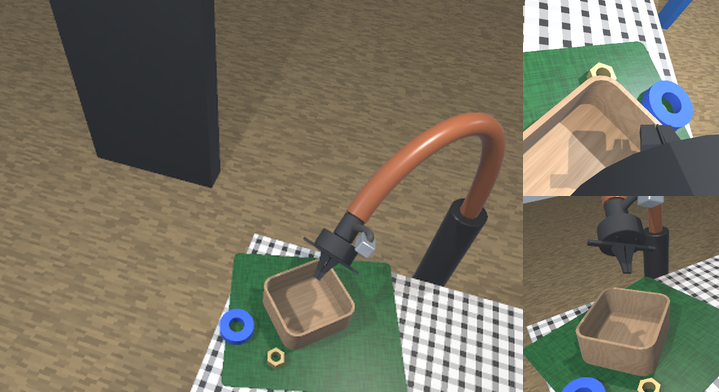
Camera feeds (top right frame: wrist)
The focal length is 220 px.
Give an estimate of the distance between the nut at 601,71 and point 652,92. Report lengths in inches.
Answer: 2.9
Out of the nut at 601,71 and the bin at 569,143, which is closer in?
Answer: bin
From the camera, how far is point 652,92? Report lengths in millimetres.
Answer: 297
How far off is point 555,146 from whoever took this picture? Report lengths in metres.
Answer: 0.229
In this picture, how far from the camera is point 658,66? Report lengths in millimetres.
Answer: 352
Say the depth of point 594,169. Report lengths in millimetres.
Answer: 236
